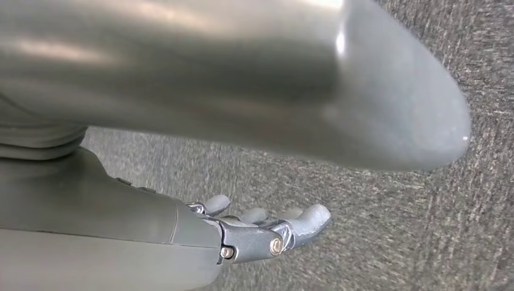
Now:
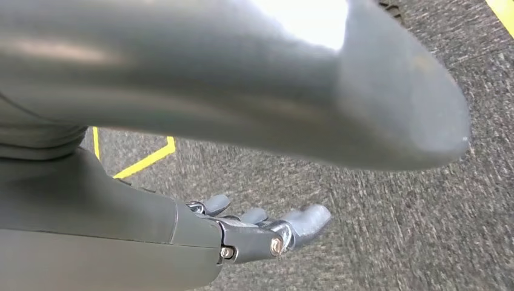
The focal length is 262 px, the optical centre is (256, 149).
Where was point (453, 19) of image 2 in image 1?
out of view
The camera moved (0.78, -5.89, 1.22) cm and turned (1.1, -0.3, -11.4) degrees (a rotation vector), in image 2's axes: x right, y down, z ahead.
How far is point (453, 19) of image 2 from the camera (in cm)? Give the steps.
In image 1: out of view, so can't triangulate
Estimated depth ≈ 57.2 cm
